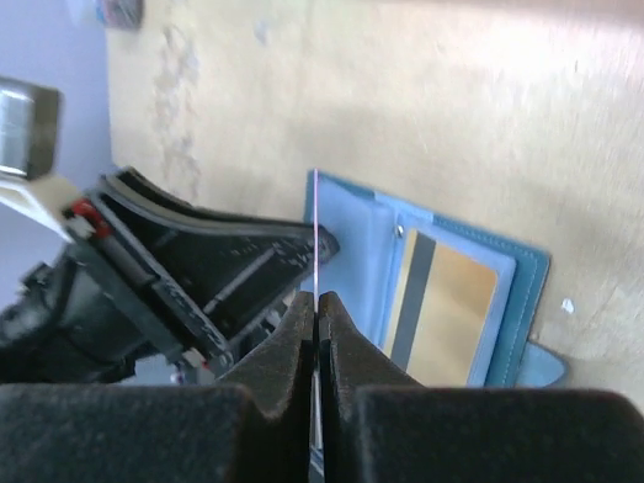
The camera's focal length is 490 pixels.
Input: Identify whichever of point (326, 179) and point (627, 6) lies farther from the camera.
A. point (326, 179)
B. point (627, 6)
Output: A.
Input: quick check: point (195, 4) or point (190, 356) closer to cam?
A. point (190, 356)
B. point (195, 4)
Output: A.
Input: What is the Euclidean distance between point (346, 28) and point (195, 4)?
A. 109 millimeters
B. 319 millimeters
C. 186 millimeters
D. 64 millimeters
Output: C.
